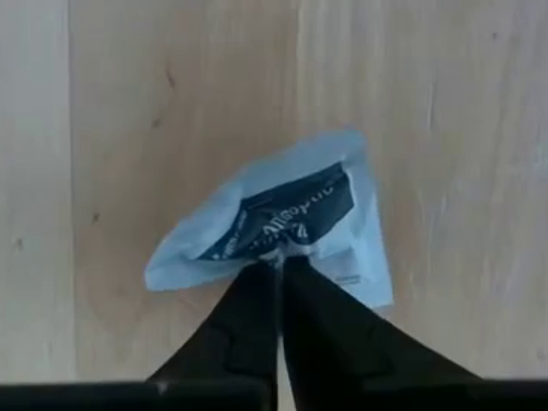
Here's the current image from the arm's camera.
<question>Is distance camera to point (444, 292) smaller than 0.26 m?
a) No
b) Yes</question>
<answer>b</answer>
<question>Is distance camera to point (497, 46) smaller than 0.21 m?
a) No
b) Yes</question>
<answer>b</answer>
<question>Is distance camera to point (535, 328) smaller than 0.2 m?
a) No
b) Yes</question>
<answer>b</answer>
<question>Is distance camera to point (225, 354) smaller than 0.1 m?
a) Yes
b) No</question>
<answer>a</answer>
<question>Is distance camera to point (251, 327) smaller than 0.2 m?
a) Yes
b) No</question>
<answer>a</answer>
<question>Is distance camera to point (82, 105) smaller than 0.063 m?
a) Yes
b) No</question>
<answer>b</answer>
